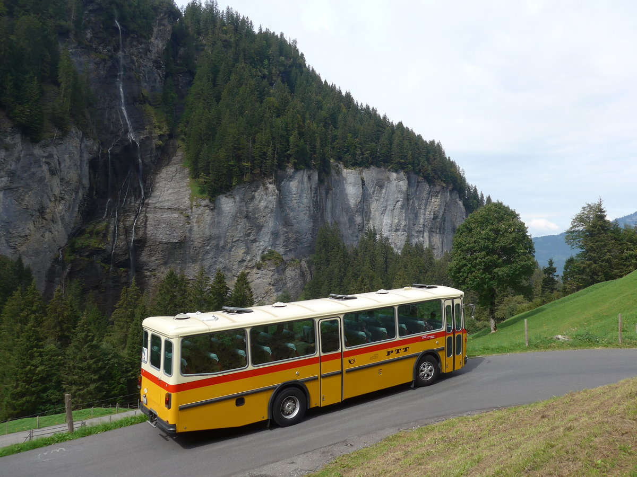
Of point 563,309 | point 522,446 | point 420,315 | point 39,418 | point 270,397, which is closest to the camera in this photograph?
point 522,446

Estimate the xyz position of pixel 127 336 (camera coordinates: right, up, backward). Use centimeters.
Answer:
(-2461, -1270, -5247)

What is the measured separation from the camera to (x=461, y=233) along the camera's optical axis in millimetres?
41562

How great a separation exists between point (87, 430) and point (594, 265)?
65.9m

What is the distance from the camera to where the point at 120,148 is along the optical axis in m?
79.1

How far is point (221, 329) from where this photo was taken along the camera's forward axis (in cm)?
1003

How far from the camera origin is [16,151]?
61.8m

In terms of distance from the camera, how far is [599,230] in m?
60.5

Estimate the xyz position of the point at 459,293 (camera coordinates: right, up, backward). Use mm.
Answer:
(5006, -1952, -14453)

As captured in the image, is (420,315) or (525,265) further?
(525,265)

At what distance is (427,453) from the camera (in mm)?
7695

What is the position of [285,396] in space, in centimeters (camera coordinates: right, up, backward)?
(-88, -425, -1091)

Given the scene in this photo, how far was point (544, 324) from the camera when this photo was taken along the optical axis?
102 ft

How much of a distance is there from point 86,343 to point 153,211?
137ft

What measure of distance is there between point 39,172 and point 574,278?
84.3m

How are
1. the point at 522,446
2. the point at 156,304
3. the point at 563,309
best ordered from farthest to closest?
the point at 156,304
the point at 563,309
the point at 522,446

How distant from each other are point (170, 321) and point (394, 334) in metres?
6.67

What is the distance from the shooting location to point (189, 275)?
252 ft

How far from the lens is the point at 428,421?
34.6 ft

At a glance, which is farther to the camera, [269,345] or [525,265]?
[525,265]

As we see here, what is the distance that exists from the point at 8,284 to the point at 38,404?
80.4 feet

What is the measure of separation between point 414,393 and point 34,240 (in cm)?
6794

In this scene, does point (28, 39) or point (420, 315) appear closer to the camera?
point (420, 315)
